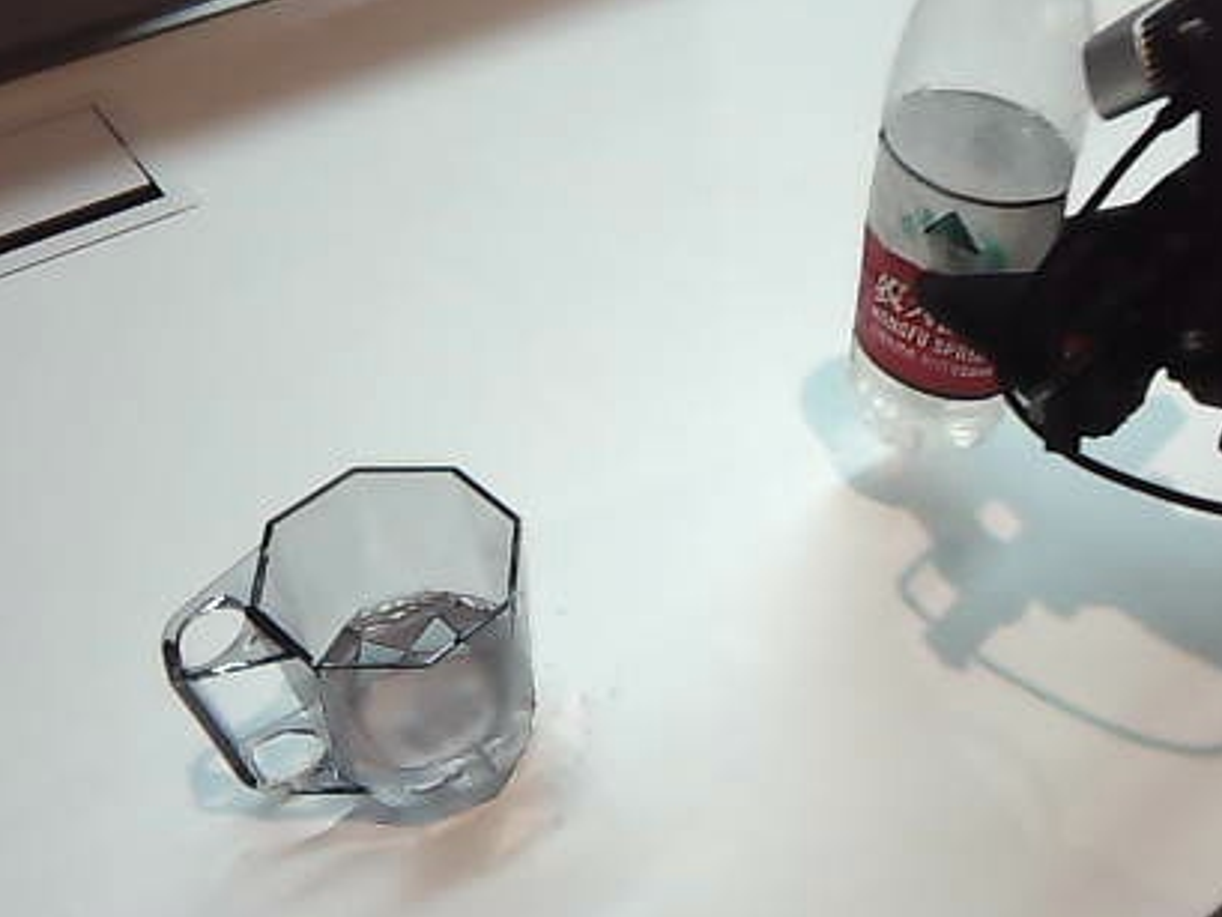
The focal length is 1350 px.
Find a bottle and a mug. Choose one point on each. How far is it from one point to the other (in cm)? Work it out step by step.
Bottle: at (987, 109), depth ≈ 42.9 cm
Mug: at (422, 712), depth ≈ 41.1 cm
Difference across the image ≈ 25.6 cm
Depth difference = 42.9 − 41.1 = 1.8 cm
Distance = √(difference across the image² + depth difference²) = √(25.6² + 1.8²) = 25.7 cm
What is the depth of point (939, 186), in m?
0.448
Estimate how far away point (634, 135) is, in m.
0.724
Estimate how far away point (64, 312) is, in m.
0.614
